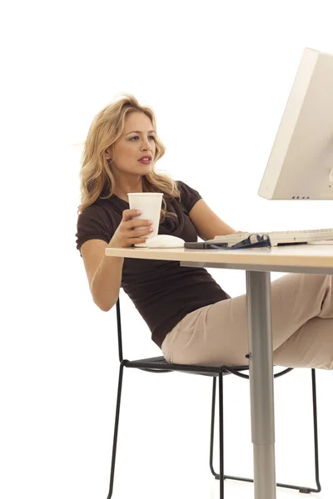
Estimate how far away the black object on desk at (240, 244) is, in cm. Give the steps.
Edges: (183, 244), (270, 240)
True size ≈ 19.1 cm
Apparent size = √((270 − 183)² + (244 − 240)²) = 87 px
Focal length ≈ 1300 px
Distance = focal length × true size ÷ apparent size = 1300 × 19.1 ÷ 87 = 285.4 cm
